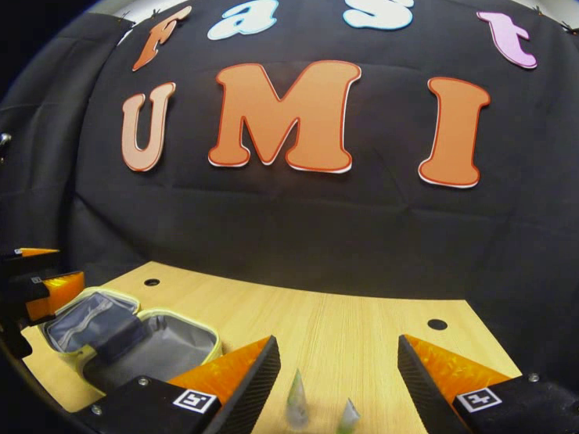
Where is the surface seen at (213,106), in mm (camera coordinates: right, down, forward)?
(-203, -323, 590)

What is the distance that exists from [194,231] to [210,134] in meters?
0.311

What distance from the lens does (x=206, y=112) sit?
599 millimetres

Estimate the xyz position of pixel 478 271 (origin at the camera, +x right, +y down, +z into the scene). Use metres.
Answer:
(0.495, 0.152, 0.533)

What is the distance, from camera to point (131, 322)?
383 millimetres

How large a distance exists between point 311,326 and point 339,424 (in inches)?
11.32

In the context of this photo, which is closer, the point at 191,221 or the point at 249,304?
the point at 249,304

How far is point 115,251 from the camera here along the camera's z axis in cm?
84.7

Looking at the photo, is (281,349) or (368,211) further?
(368,211)

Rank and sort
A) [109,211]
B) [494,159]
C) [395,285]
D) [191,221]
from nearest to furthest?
[494,159]
[395,285]
[191,221]
[109,211]

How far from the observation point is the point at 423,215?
0.533 m

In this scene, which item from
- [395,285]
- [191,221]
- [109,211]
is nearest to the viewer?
[395,285]

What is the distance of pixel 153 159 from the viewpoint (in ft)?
2.252

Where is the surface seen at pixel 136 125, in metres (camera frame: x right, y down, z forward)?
(-0.506, -0.348, 0.680)

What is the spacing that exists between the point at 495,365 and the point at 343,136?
669 millimetres

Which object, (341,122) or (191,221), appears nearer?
(341,122)

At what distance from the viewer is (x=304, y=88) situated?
514mm

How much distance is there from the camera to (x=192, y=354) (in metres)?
0.381

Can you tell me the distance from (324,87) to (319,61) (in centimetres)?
8.5

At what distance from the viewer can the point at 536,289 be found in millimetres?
478

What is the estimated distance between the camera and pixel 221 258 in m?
0.727

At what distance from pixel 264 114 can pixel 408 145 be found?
0.326 meters

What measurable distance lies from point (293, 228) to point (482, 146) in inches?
19.83
